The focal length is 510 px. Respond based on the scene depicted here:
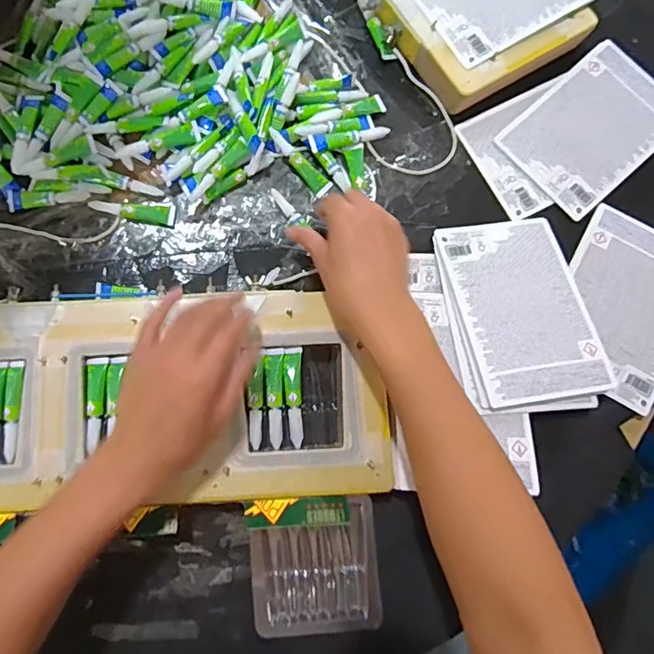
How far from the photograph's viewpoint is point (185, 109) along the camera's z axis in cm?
45.7

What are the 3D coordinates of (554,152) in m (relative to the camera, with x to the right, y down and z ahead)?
(0.224, -0.178, 0.531)

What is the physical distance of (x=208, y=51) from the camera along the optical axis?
472mm

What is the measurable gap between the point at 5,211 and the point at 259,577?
40.9cm

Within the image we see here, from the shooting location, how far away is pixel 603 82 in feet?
1.767

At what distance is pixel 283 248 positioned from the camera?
1.613 ft

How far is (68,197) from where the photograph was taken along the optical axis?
0.462 m

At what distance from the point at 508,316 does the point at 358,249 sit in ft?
0.575

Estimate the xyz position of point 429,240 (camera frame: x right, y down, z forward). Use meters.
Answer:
(0.096, -0.087, 0.506)

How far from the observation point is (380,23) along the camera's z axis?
20.48 inches

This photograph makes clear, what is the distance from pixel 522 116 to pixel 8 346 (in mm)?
539

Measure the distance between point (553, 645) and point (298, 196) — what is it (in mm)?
383

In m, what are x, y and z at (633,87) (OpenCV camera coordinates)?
(0.305, -0.246, 0.539)

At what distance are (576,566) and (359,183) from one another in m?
1.014

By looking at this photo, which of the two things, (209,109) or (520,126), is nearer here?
(209,109)

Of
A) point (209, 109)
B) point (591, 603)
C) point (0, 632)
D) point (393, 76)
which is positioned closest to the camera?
point (0, 632)

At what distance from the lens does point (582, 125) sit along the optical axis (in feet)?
1.756

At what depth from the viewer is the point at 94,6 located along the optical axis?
18.03 inches

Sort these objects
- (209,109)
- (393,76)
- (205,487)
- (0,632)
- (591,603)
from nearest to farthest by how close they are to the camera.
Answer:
(0,632) < (205,487) < (209,109) < (393,76) < (591,603)

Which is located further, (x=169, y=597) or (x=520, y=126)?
(x=520, y=126)

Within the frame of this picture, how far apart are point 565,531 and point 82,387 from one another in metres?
0.437

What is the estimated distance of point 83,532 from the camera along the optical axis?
1.078 feet

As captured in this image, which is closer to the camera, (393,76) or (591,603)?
(393,76)
